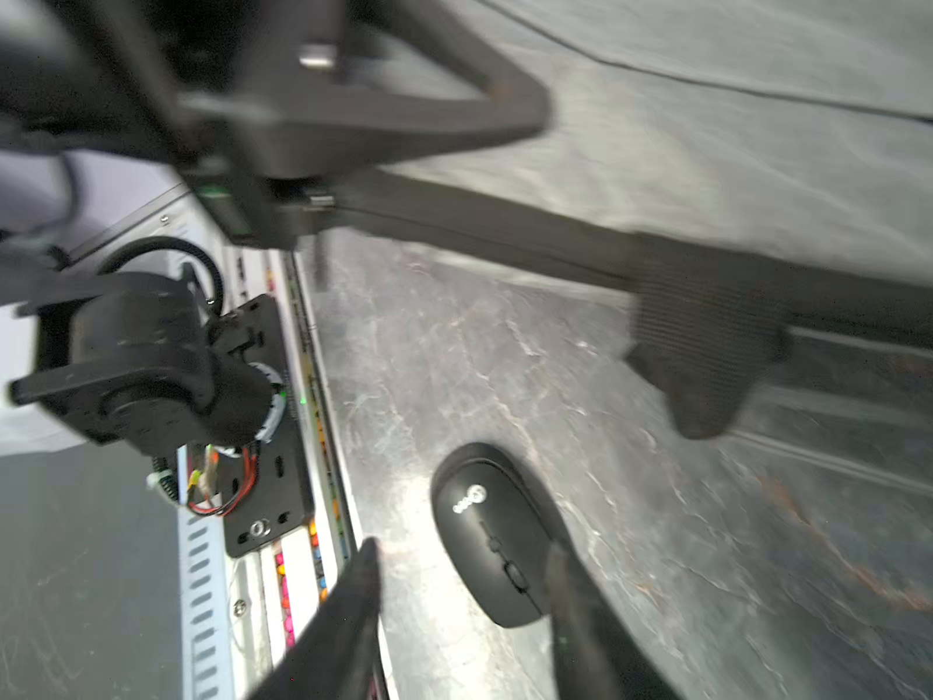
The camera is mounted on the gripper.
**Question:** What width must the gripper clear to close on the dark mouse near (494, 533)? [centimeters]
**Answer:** 5.9 cm.

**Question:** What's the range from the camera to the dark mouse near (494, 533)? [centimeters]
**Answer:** 22.5 cm.

